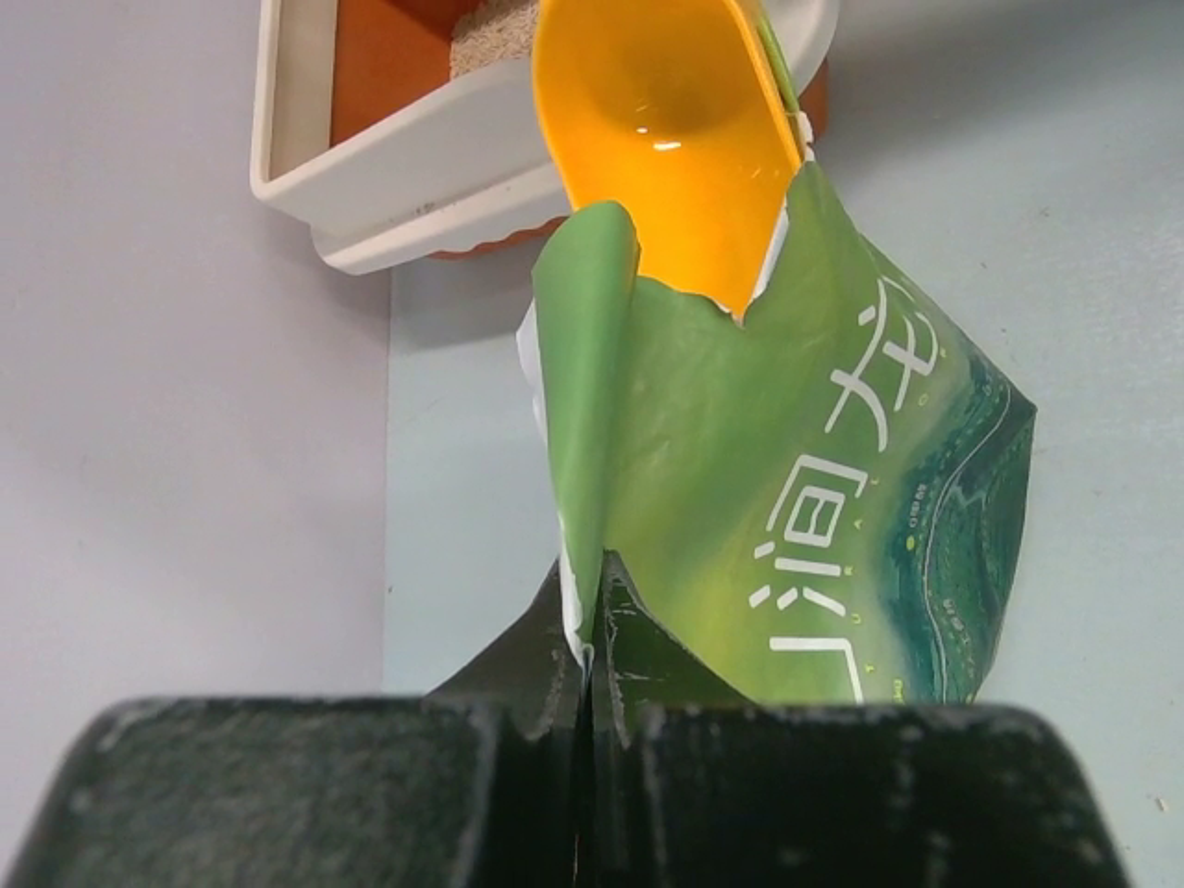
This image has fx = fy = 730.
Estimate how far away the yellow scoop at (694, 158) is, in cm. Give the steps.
True size ≈ 6.8 cm
Edges: (554, 158), (800, 158)
Size in pixels = 800 - 554 = 246 px
Depth = focal length × true size / size in pixels = 730 × 6.8 / 246 = 20.2 cm
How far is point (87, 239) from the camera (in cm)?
44.7
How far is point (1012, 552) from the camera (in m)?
0.33
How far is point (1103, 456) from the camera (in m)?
0.32
